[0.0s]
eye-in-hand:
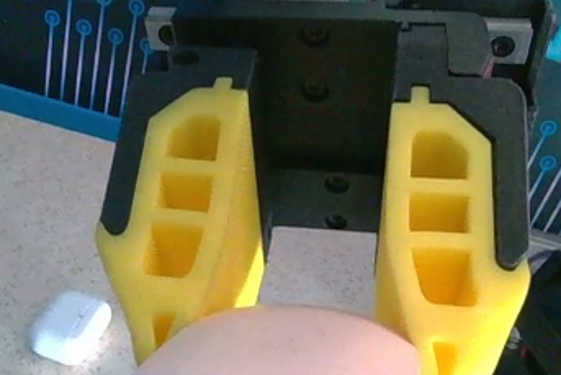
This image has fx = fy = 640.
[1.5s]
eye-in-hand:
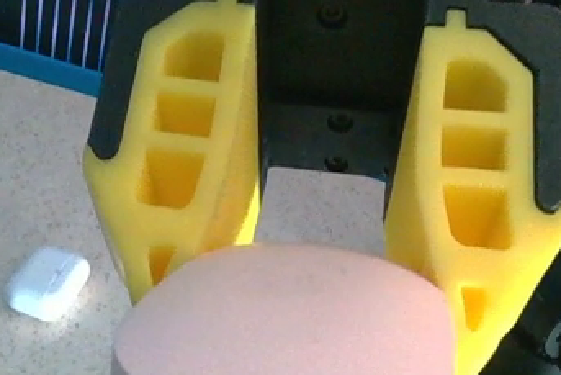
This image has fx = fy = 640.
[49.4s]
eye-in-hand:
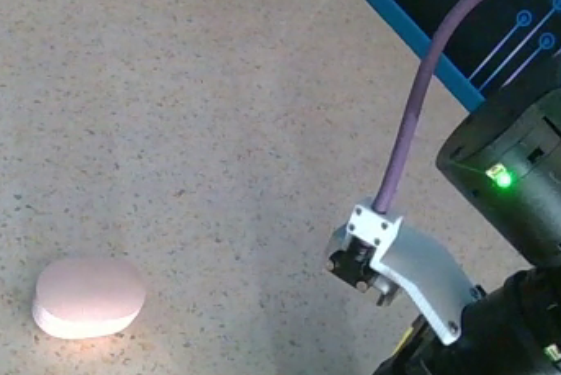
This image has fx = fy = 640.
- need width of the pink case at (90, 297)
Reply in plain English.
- Edge to edge, the pink case at (90, 297) spans 58 millimetres.
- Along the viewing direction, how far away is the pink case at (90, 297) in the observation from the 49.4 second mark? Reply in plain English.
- From where the picture was taken, the pink case at (90, 297) in the observation from the 49.4 second mark is about 337 millimetres away.
